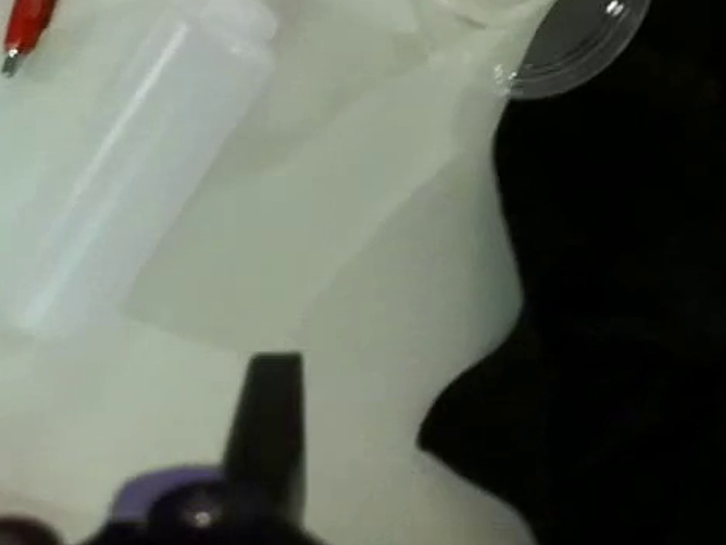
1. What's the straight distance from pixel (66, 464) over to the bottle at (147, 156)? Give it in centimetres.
18.0 centimeters
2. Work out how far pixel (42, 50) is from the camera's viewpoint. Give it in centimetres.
49.4 centimeters
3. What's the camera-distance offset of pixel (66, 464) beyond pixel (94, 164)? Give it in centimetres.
8.0 centimeters
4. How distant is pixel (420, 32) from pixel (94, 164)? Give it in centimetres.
15.5 centimeters
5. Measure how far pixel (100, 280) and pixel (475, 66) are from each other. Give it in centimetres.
19.4 centimeters
